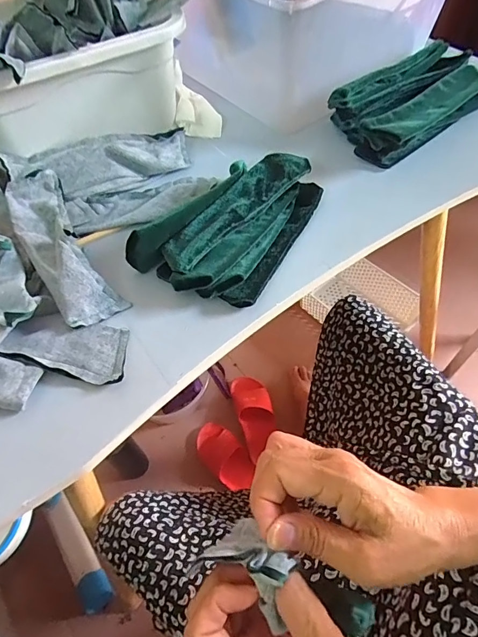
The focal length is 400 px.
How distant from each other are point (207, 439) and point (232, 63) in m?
0.756

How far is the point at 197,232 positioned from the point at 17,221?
0.167 metres

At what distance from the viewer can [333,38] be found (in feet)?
1.842

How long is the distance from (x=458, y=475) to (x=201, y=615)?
0.301 metres

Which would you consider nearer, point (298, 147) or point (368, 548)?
point (368, 548)

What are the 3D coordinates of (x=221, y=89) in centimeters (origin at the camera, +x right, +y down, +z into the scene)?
(-2.3, -30.1, 53.1)

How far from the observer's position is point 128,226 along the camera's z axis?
0.391 metres

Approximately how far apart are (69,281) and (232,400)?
72.5 cm

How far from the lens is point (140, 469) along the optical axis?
3.067 feet

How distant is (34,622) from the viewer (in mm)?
755

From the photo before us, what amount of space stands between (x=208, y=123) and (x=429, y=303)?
0.608 m

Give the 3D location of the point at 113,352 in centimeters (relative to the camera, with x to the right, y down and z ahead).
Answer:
(-9.8, 2.6, 31.5)

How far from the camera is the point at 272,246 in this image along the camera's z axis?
0.371 m

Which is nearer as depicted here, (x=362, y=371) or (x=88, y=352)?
(x=88, y=352)

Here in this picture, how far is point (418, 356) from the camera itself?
0.532m

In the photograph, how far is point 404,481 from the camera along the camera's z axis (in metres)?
0.426

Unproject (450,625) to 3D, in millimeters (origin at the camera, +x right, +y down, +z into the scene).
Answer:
(146, 212, 280)

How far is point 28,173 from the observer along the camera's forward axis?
38.5 centimetres

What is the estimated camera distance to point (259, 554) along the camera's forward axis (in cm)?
23.6

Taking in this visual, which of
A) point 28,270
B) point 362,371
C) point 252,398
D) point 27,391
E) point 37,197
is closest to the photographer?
point 27,391

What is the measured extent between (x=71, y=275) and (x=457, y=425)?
0.431 metres

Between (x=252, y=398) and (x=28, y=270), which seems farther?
(x=252, y=398)

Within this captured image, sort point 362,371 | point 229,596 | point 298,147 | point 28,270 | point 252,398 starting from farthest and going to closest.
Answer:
point 252,398 → point 362,371 → point 298,147 → point 28,270 → point 229,596
